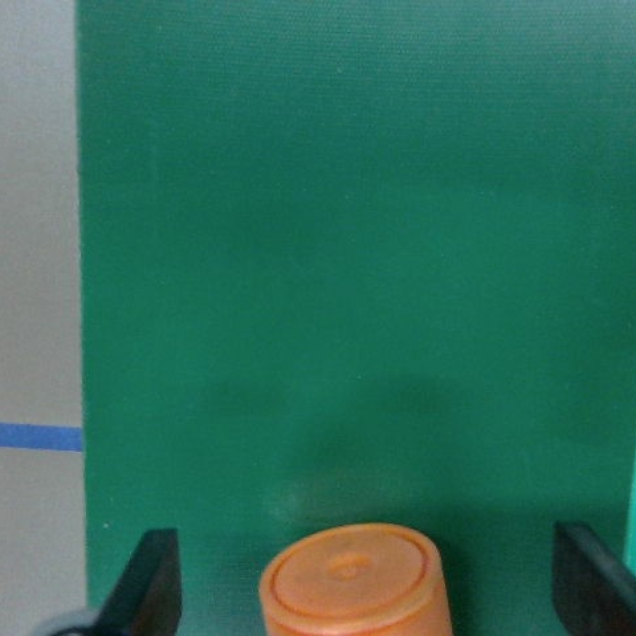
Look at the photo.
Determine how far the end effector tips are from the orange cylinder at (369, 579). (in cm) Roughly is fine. I estimate 1 cm.
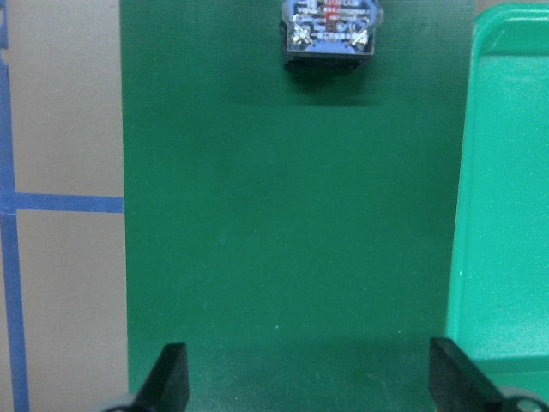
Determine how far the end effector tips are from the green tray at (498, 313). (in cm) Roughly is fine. I estimate 17 cm.
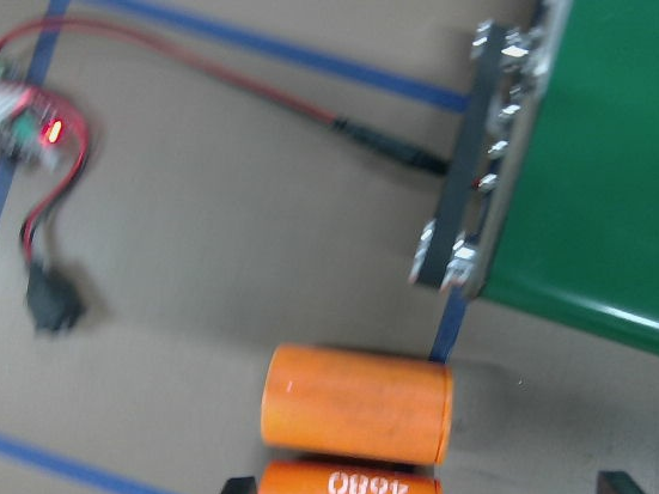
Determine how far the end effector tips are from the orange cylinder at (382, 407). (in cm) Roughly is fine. I estimate 9 cm.
